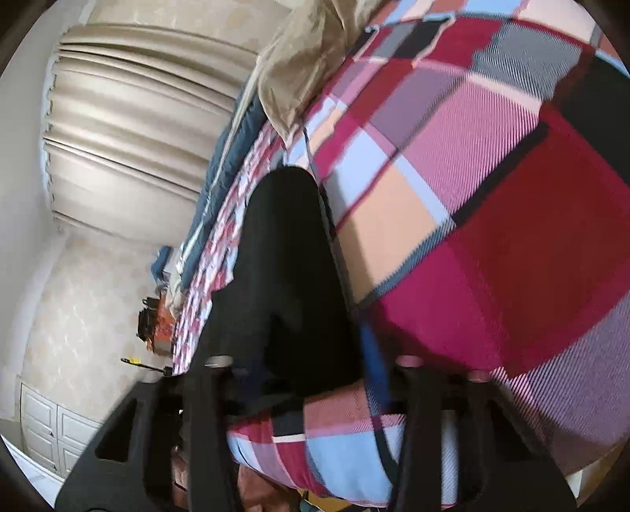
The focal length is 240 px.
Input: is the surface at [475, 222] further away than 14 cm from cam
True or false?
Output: false
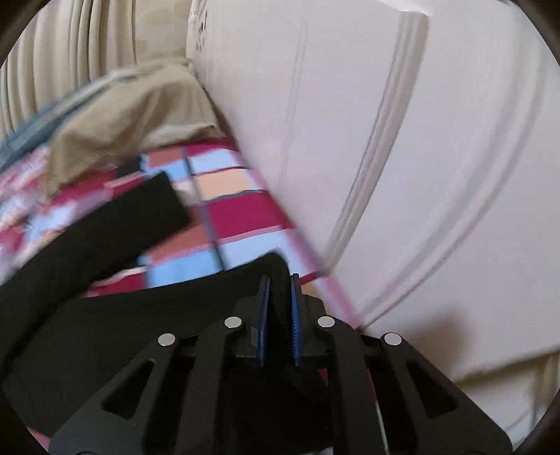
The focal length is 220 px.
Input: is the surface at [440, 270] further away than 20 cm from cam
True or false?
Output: false
